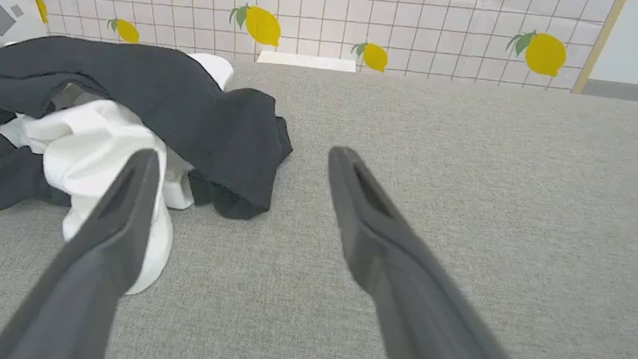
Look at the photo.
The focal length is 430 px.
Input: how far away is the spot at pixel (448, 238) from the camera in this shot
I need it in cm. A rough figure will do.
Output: 30 centimetres
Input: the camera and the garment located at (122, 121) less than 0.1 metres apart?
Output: No
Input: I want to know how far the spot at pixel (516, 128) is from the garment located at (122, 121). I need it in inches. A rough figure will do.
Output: 13 inches
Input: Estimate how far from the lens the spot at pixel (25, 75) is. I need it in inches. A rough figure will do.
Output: 9 inches
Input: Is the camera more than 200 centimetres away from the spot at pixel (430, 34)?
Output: No
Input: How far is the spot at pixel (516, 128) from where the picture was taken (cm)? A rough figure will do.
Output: 42 centimetres
